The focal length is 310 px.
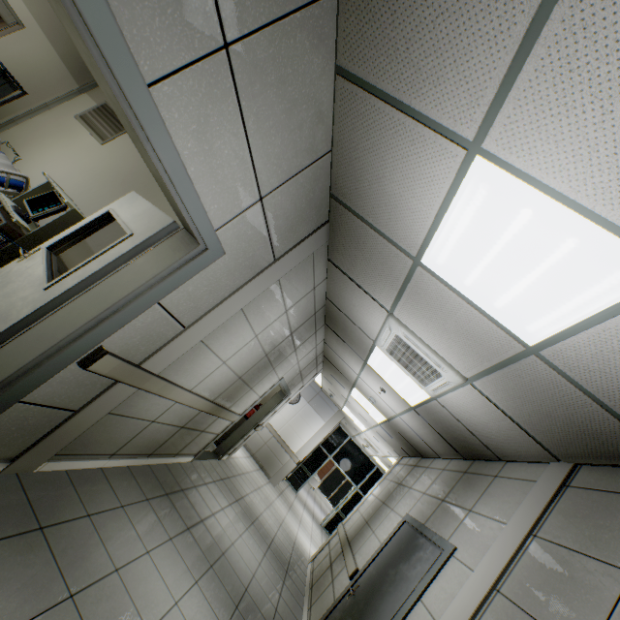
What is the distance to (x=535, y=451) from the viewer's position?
2.94 meters

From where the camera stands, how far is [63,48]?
4570 mm

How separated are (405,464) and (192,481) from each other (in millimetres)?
4731

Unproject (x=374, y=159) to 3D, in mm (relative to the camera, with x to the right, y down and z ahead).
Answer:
(436, -1018, 2096)

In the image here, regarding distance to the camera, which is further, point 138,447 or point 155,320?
point 138,447

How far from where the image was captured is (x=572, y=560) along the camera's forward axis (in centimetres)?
196

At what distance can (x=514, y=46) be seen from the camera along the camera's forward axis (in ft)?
3.87

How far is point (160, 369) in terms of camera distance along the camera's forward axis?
276 cm

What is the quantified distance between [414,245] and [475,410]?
208cm

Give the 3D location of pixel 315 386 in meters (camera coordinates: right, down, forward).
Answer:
(0.20, 2.84, 11.56)

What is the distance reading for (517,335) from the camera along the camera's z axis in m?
2.14

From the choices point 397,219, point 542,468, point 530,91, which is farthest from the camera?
point 542,468

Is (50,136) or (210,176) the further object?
(50,136)

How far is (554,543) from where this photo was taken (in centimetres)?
216

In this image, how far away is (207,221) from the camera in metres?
1.96

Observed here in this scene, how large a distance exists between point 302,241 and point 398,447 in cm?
645

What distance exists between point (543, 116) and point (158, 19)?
1.55m

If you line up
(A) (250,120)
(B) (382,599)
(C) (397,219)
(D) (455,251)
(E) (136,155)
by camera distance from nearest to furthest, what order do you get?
(A) (250,120)
(D) (455,251)
(C) (397,219)
(B) (382,599)
(E) (136,155)

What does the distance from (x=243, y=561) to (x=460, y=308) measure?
185 inches

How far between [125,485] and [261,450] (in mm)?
7879

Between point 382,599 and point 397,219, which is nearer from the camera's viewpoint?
point 397,219

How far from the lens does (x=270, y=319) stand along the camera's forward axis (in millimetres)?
3771

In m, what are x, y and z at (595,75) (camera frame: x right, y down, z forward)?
(0.98, -0.81, 1.07)
